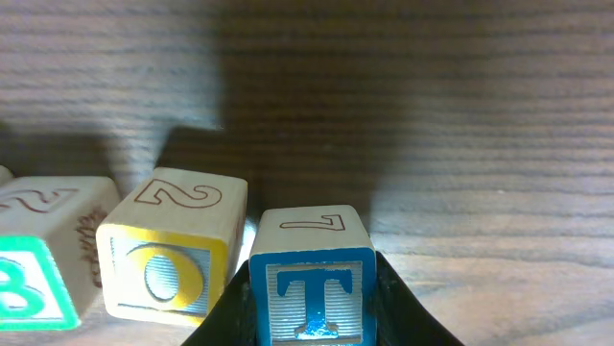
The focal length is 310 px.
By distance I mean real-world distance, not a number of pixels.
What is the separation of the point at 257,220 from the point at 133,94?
5.2 cm

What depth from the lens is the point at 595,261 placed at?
0.11 meters

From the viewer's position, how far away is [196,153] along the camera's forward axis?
0.304 ft

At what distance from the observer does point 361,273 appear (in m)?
0.08

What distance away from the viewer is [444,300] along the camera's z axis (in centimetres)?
12.1

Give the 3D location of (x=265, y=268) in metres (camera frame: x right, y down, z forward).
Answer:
(-0.010, 0.024, 0.078)

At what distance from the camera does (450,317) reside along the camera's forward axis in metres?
0.12

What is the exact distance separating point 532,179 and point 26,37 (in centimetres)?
15.0

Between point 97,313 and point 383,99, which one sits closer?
point 383,99

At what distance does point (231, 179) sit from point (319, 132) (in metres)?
0.03

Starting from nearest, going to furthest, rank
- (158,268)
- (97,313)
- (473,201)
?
1. (158,268)
2. (473,201)
3. (97,313)

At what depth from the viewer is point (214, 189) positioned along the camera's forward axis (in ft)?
0.30

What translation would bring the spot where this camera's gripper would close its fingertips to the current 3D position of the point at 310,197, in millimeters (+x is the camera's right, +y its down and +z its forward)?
(2, -27, 5)

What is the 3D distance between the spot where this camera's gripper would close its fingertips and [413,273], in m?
0.04

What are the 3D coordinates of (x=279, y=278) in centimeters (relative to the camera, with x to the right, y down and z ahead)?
(-0.6, 2.7, 7.9)

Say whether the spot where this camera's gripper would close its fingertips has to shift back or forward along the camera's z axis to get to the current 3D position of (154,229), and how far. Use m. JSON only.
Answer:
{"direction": "back", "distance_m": 0.018}

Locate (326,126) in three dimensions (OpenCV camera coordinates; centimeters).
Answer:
(0.6, -1.3, 9.0)

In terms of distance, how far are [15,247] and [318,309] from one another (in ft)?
0.24

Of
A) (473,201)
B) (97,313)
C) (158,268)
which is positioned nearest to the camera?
(158,268)

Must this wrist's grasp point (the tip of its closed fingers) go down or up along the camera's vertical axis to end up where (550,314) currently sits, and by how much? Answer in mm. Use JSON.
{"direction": "down", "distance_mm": 23}

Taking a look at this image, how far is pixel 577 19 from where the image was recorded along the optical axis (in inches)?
3.12

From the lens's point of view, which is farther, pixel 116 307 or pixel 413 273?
pixel 413 273

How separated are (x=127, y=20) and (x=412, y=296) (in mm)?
95

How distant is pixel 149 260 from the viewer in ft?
0.26

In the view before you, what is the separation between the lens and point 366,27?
3.12 inches

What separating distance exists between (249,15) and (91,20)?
0.04 metres

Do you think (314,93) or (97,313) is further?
(97,313)
